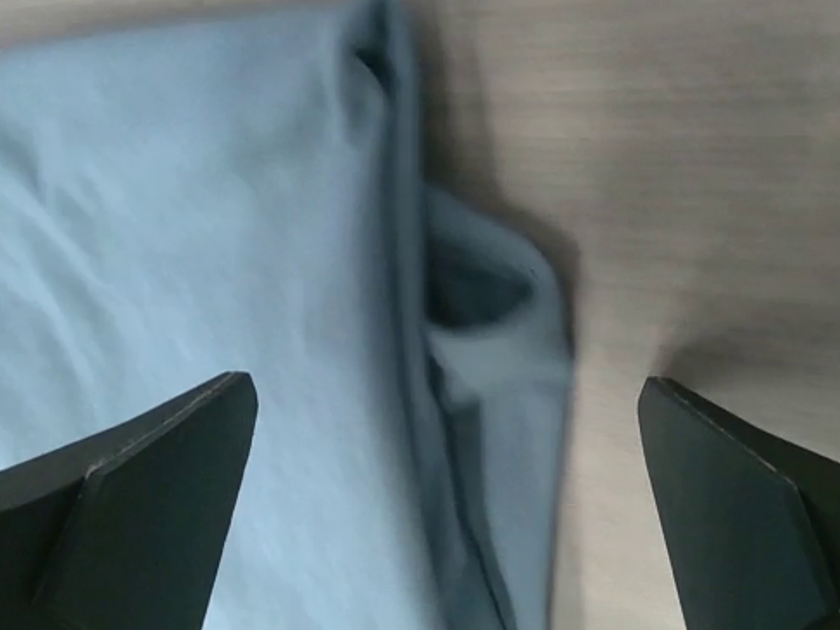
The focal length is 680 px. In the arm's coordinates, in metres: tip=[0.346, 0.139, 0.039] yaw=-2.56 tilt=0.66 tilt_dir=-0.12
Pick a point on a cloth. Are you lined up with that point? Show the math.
Cloth: at (147, 211)
Where the gripper would land if lowered vertically: (470, 365)
Offset right in the picture ≈ -0.095 m
Offset up in the picture ≈ 0.024 m
Picture right, in the arm's axes = (cos(yaw), sin(yaw)) = (cos(-2.56), sin(-2.56)) = (-0.836, -0.549)
Picture up, in the arm's axes = (-sin(yaw), cos(yaw)) = (0.549, -0.836)
Move = offset right × picture right + offset up × picture up = -0.095 × (-0.836, -0.549) + 0.024 × (0.549, -0.836) = (0.093, 0.032) m
Goal = tip + move = (0.346, 0.139) + (0.093, 0.032) = (0.439, 0.171) m
Distance to move = √(0.093² + 0.032²) = 0.098 m
Lined up (within 0.02 m)? 0.098 ≥ 0.02, so no
